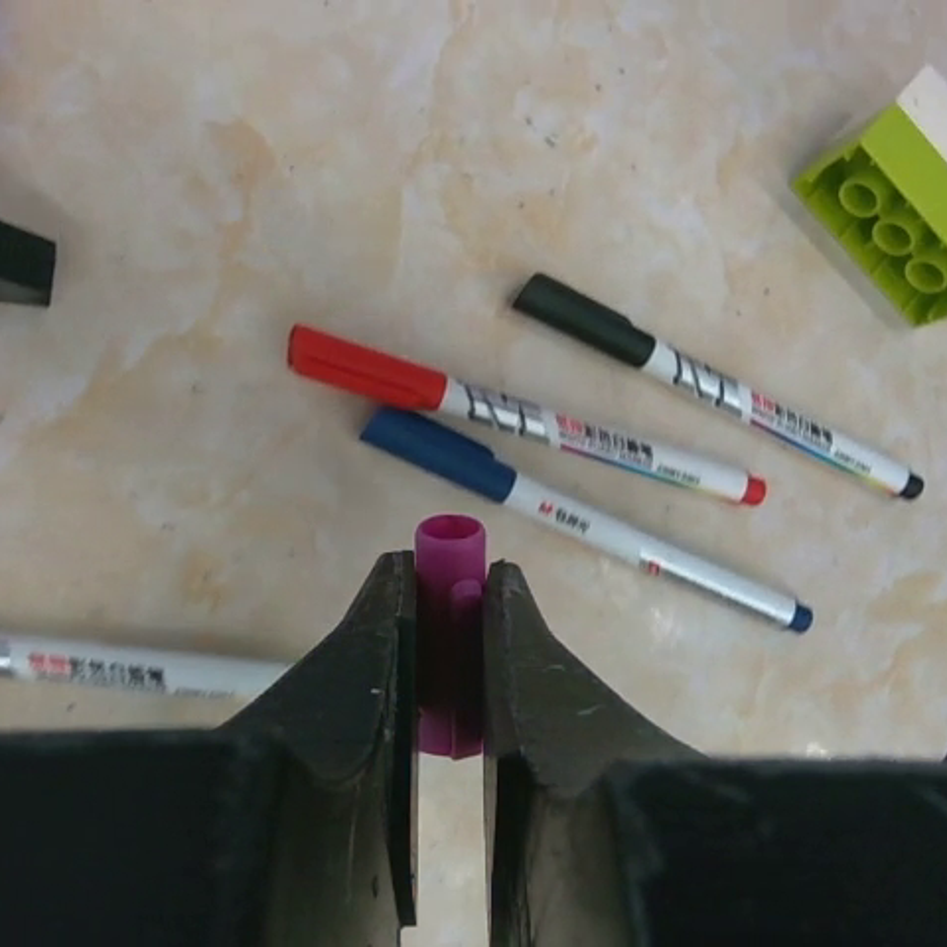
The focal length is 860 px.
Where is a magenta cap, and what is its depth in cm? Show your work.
Position in the image: (450, 537)
Opposite edges: (450, 515), (450, 756)
Size in the image = 756 - 515 = 241 px
True size ≈ 3.7 cm
Depth = focal length · true size / size in the image = 860 · 3.7 / 241 = 13.2 cm
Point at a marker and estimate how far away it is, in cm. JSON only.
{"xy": [549, 300], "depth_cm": 23.5}
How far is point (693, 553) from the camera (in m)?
0.248
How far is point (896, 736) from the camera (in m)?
0.263
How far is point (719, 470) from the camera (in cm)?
24.3
